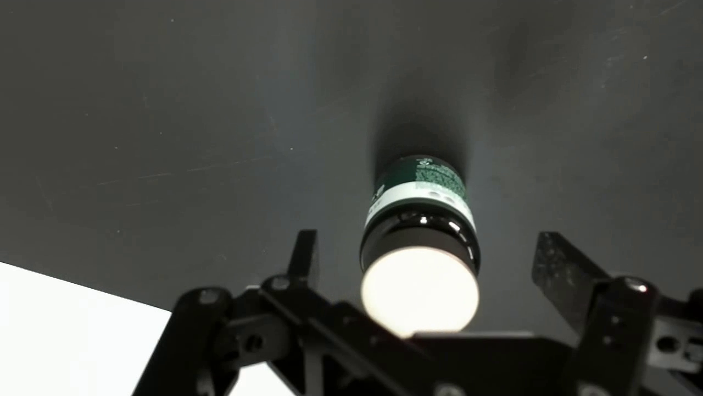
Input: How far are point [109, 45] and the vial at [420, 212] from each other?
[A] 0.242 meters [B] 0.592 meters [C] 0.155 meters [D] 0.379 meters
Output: [A]
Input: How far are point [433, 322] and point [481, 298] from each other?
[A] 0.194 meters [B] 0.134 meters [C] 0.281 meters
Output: [B]
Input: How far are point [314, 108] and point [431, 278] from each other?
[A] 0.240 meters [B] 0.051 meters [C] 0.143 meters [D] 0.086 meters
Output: [C]
